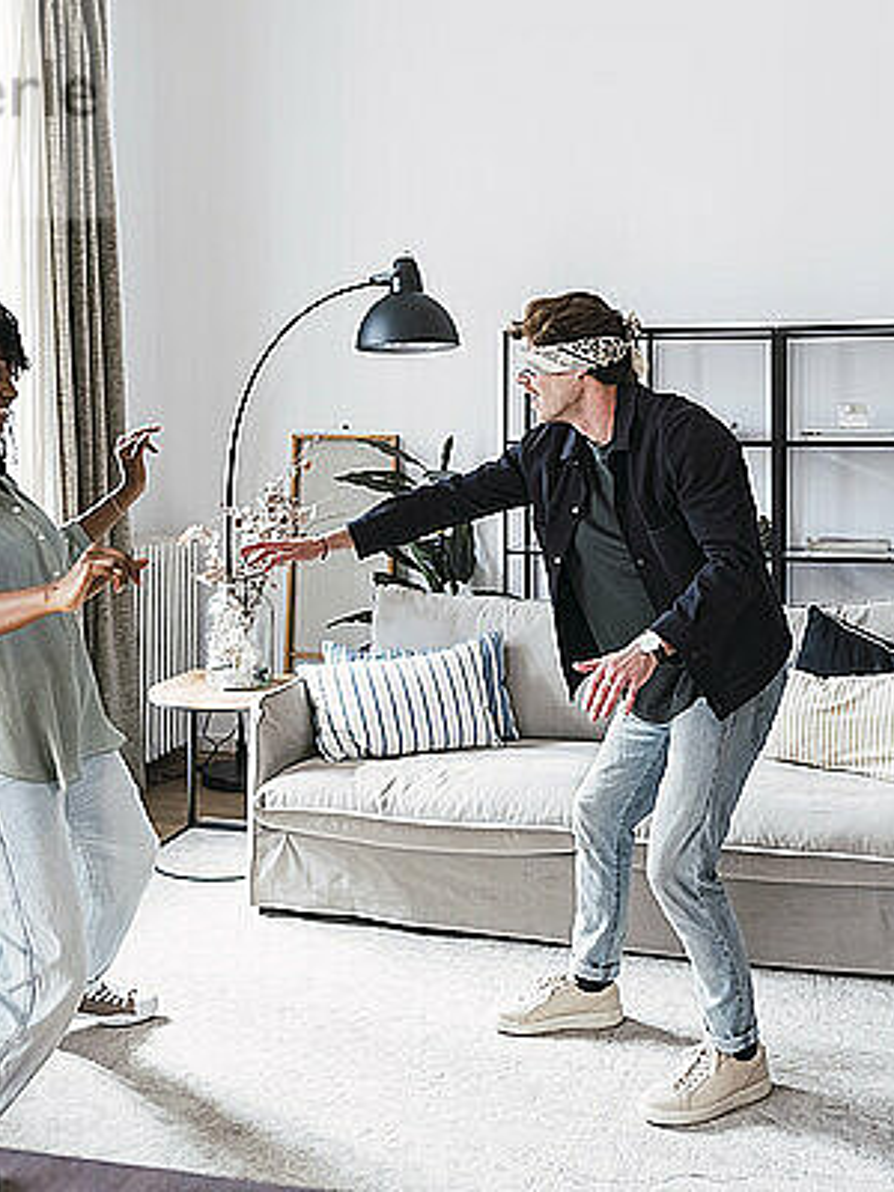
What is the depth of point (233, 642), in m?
4.164
